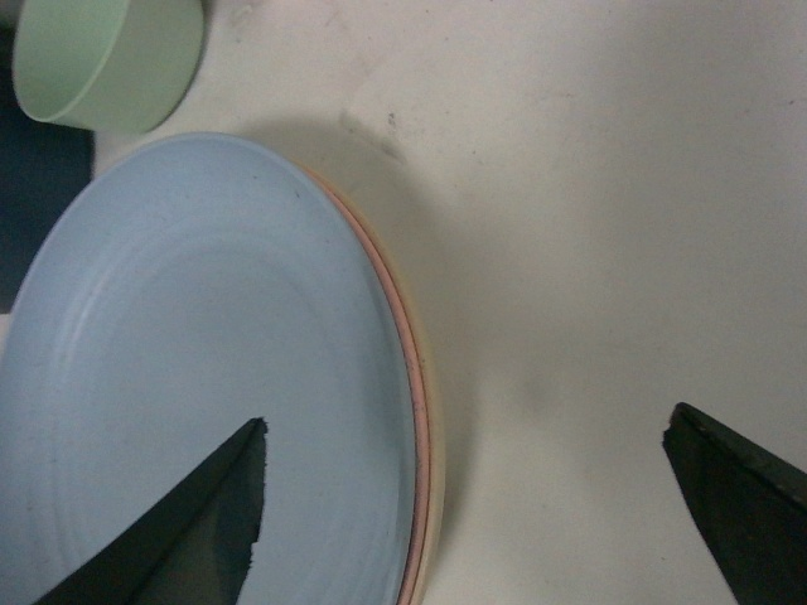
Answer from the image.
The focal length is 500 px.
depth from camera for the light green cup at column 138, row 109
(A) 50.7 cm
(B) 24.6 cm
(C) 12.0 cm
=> (B)
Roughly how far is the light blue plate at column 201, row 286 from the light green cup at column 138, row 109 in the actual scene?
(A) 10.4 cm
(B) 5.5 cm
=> (A)
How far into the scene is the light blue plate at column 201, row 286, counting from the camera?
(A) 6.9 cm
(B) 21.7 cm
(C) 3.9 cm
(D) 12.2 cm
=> (B)
